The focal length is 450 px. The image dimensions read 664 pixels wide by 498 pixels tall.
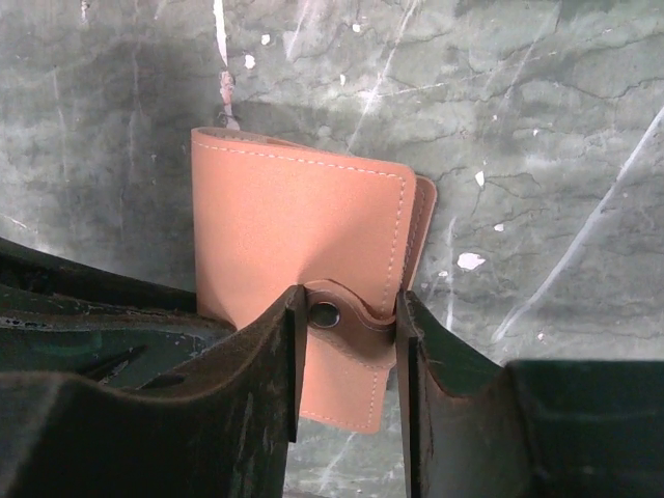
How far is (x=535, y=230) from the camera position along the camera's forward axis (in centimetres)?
14.0

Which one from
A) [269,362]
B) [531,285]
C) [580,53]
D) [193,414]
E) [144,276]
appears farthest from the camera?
[144,276]

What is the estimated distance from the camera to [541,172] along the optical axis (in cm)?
13.2

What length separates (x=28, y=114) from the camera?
17.7 cm

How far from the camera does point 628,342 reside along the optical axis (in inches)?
5.71

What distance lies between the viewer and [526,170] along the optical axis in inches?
5.24

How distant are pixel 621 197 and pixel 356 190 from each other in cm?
8.1

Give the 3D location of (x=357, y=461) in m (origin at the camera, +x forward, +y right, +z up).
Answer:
(0.203, 0.012, -0.096)

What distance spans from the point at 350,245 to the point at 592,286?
0.268 ft

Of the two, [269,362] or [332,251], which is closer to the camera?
[269,362]

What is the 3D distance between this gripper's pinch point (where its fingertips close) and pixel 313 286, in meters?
0.015

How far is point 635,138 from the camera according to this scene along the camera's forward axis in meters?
0.121

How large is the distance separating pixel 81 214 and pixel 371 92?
12.8 centimetres

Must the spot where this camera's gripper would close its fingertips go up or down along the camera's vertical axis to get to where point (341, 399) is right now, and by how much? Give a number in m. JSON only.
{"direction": "down", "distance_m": 0.036}

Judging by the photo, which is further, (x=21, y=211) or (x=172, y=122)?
(x=21, y=211)

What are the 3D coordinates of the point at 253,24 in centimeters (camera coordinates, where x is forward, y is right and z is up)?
(14.0, -2.4, 6.9)

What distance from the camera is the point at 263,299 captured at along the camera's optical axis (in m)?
0.156

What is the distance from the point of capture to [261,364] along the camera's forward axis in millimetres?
90

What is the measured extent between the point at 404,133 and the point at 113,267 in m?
0.134

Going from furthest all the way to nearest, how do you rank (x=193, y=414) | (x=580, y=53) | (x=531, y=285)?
(x=531, y=285) → (x=580, y=53) → (x=193, y=414)

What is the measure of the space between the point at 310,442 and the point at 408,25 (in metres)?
0.175

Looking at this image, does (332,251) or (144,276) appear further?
(144,276)

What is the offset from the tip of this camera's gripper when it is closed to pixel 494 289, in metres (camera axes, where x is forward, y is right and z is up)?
(0.002, 0.048, 0.004)

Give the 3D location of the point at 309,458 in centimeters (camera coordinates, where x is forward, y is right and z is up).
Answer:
(21.1, -1.0, -9.7)

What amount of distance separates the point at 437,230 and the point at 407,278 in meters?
0.020

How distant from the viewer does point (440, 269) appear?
15.4 centimetres

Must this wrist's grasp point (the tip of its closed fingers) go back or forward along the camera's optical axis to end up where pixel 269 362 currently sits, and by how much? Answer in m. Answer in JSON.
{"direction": "back", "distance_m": 0.053}
